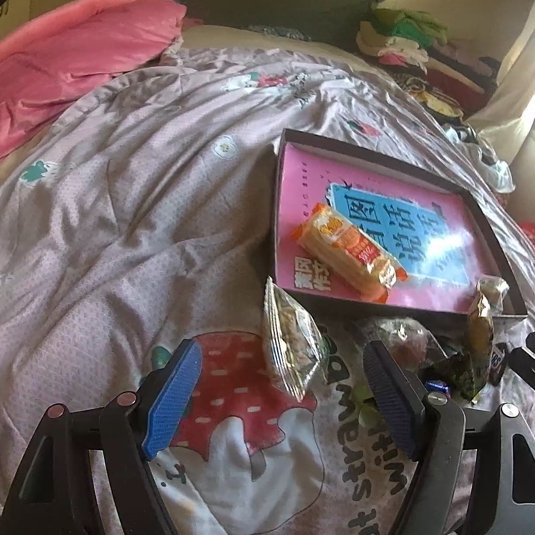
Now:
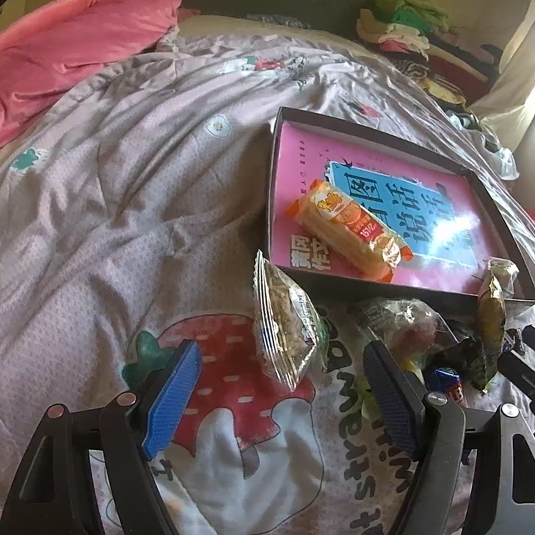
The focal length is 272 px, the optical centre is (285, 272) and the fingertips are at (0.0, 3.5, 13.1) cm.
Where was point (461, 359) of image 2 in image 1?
[450, 372]
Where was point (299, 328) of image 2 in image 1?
[304, 346]
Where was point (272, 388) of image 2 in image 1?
[280, 399]
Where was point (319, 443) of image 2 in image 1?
[320, 448]
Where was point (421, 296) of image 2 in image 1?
[413, 315]
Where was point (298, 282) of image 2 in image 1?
[302, 303]
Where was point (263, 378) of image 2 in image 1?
[271, 390]
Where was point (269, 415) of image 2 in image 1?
[275, 423]
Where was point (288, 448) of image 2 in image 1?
[292, 453]
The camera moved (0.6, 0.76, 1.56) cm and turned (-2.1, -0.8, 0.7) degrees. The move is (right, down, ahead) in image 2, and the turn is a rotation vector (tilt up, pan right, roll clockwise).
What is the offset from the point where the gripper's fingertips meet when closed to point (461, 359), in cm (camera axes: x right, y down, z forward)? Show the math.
Same point in image 1: (450, 372)
Lens distortion: too large to triangulate
Depth: about 16.1 cm
Right of the camera: about 13.0 cm
Down from the camera: about 6.4 cm
Offset = (right, down, depth) - fingertips = (13.0, 6.4, 16.1) - (0.0, 3.5, 13.1) = (13.0, 2.9, 3.0) cm
Would closing now pinch that exact spot? no
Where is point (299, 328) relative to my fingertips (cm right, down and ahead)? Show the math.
Same point in image 1: (304, 346)
Lens distortion: small
With the camera's turn undone = (304, 346) rotated by (2.1, 0.8, -0.7) degrees = (308, 335)
Shift in x = 308 - 299 = 9 px, too small to triangulate
Depth: about 12.4 cm
Right of the camera = (x - centre x) * depth / focal length = (299 - 285) * 12.4 / 272 = 0.6 cm
Down from the camera = (y - centre y) * depth / focal length = (328 - 272) * 12.4 / 272 = 2.6 cm
Offset = (right, down, depth) - fingertips = (0.6, 2.6, 12.4) - (0.0, 3.5, 13.1) = (0.6, -0.9, -0.7) cm
Would closing now pinch that exact spot? maybe
